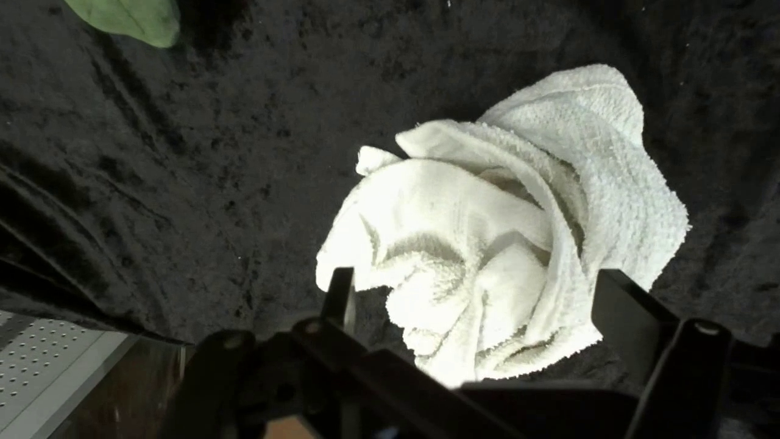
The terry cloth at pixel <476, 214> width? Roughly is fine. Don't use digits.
One hundred forty-six millimetres.

